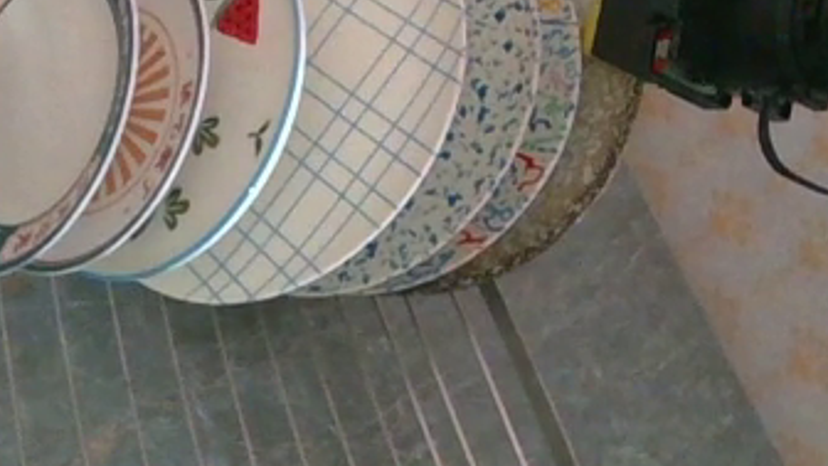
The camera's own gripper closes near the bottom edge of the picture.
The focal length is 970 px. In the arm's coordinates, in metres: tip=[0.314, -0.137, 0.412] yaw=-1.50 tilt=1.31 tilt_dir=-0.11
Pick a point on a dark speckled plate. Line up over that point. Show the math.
Dark speckled plate: pixel (602, 122)
Spot straight below the gripper: below the image
Gap right in the image ≈ 0.263 m
Gap up in the image ≈ 0.324 m
Image right, in the arm's axes = (cos(yaw), sin(yaw)) = (cos(-1.50), sin(-1.50)) = (0.071, -0.997)
Image up, in the arm's axes = (-sin(yaw), cos(yaw)) = (0.997, 0.071)
Move = gap right × image right + gap up × image up = 0.263 × (0.071, -0.997) + 0.324 × (0.997, 0.071) = (0.342, -0.239) m
New position = tip + move = (0.314, -0.137) + (0.342, -0.239) = (0.656, -0.376) m
Length of the move = √(0.342² + (-0.239)²) = 0.417 m
Lined up before moving (within 0.02 m)? 0.417 ≥ 0.02, so no
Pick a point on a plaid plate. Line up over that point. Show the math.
Plaid plate: pixel (363, 65)
Spot straight below the gripper: below the image
Gap right in the image ≈ 0.136 m
Gap up in the image ≈ 0.334 m
Image right, in the arm's axes = (cos(yaw), sin(yaw)) = (cos(-1.50), sin(-1.50)) = (0.071, -0.997)
Image up, in the arm's axes = (-sin(yaw), cos(yaw)) = (0.997, 0.071)
Move = gap right × image right + gap up × image up = 0.136 × (0.071, -0.997) + 0.334 × (0.997, 0.071) = (0.343, -0.112) m
New position = tip + move = (0.314, -0.137) + (0.343, -0.112) = (0.657, -0.249) m
Length of the move = √(0.343² + (-0.112)²) = 0.361 m
Lined up before moving (within 0.02 m)? 0.361 ≥ 0.02, so no
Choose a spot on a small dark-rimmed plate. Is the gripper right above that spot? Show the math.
Small dark-rimmed plate: pixel (25, 107)
Spot straight below the gripper: below the image
Gap right in the image ≈ -0.009 m
Gap up in the image ≈ 0.303 m
Image right, in the arm's axes = (cos(yaw), sin(yaw)) = (cos(-1.50), sin(-1.50)) = (0.071, -0.997)
Image up, in the arm's axes = (-sin(yaw), cos(yaw)) = (0.997, 0.071)
Move = gap right × image right + gap up × image up = -0.009 × (0.071, -0.997) + 0.303 × (0.997, 0.071) = (0.301, 0.030) m
New position = tip + move = (0.314, -0.137) + (0.301, 0.030) = (0.615, -0.107) m
Length of the move = √(0.301² + 0.030²) = 0.302 m
Lined up (within 0.02 m)? 0.302 ≥ 0.02, so no
